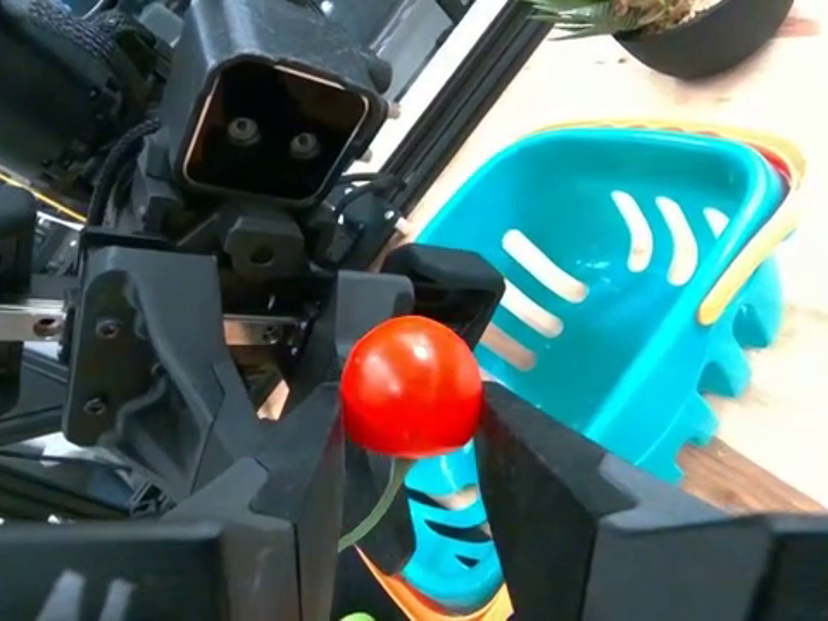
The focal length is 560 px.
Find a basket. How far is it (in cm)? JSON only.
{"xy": [625, 221], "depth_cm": 31.4}
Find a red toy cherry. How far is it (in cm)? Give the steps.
Location: (411, 380)
Opposite edges: (340, 387), (482, 387)
Span in the image = 482 − 340 = 142 px
Real span ≈ 2.5 cm
Distance from the camera = focal length × real span / span in the image = 560 × 2.5 / 142 = 9.9 cm
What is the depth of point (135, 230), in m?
0.135
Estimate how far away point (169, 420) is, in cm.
12.5
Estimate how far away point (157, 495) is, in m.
0.592
